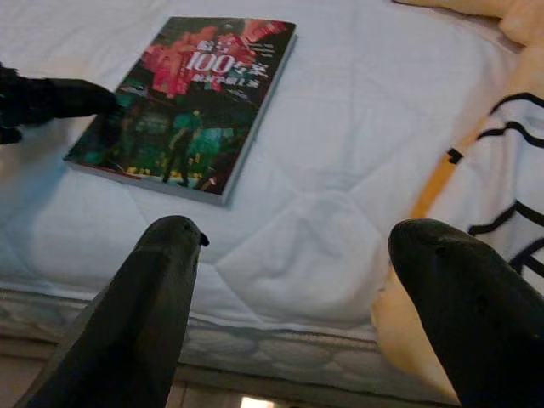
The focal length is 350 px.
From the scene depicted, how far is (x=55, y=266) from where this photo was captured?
26.9 centimetres

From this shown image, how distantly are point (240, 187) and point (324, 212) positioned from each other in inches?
2.43

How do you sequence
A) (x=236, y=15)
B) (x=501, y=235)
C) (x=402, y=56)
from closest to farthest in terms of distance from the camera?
(x=501, y=235), (x=402, y=56), (x=236, y=15)

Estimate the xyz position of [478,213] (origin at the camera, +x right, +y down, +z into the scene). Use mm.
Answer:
(121, 8, 202)

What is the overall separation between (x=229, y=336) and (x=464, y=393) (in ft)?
0.788

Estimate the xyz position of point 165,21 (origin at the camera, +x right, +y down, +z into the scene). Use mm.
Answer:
(-115, -193, 369)

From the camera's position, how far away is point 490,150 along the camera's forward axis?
221 mm

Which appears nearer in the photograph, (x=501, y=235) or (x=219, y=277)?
(x=501, y=235)

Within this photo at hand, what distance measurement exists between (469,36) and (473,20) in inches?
1.23

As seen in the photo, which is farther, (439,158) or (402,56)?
(402,56)

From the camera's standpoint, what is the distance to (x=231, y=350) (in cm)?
31.6

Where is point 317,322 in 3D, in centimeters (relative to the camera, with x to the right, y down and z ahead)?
(3.2, 8.6, 24.3)

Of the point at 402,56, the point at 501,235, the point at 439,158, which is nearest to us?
the point at 501,235

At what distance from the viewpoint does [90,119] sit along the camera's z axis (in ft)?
1.002

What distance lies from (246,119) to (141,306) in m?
0.232

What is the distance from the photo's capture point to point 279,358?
1.020 feet

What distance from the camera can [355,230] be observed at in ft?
0.753

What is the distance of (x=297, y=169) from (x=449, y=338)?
18.0 cm

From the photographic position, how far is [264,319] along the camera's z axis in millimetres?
254

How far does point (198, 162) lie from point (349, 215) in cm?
11.8

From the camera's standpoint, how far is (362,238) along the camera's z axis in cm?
22.8

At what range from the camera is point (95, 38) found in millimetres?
366

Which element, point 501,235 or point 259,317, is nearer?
point 501,235
